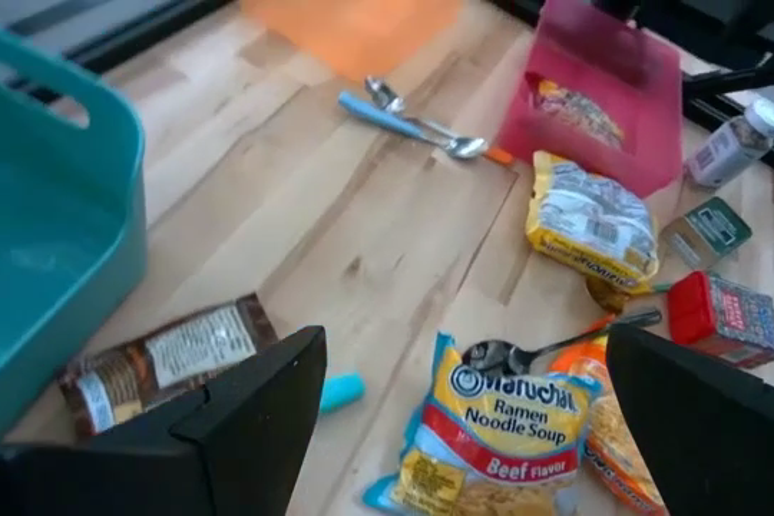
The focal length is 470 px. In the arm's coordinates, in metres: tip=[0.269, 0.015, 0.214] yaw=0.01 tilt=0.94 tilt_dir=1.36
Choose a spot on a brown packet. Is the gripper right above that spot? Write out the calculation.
Brown packet: pixel (118, 381)
Where the gripper would land: (343, 473)
Gap right in the picture ≈ -0.137 m
Gap up in the picture ≈ 0.040 m
Picture right, in the arm's axes = (cos(yaw), sin(yaw)) = (cos(0.01), sin(0.01)) = (1.000, 0.010)
Picture up, in the arm's axes = (-sin(yaw), cos(yaw)) = (-0.010, 1.000)
Move = gap right × picture right + gap up × picture up = -0.137 × (1.000, 0.010) + 0.040 × (-0.010, 1.000) = (-0.137, 0.039) m
Goal = tip + move = (0.269, 0.015) + (-0.137, 0.039) = (0.132, 0.054) m
Distance to move = √((-0.137)² + 0.039²) = 0.142 m
Lined up (within 0.02 m)? 0.142 ≥ 0.02, so no
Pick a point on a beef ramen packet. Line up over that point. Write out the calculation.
Beef ramen packet: pixel (490, 456)
Where the gripper would land: (343, 473)
Gap right in the picture ≈ 0.081 m
Gap up in the picture ≈ 0.006 m
Picture right, in the arm's axes = (cos(yaw), sin(yaw)) = (cos(0.01), sin(0.01)) = (1.000, 0.010)
Picture up, in the arm's axes = (-sin(yaw), cos(yaw)) = (-0.010, 1.000)
Move = gap right × picture right + gap up × picture up = 0.081 × (1.000, 0.010) + 0.006 × (-0.010, 1.000) = (0.081, 0.007) m
Goal = tip + move = (0.269, 0.015) + (0.081, 0.007) = (0.350, 0.022) m
Distance to move = √(0.081² + 0.007²) = 0.081 m
Already lined up (within 0.02 m)? 0.081 ≥ 0.02, so no
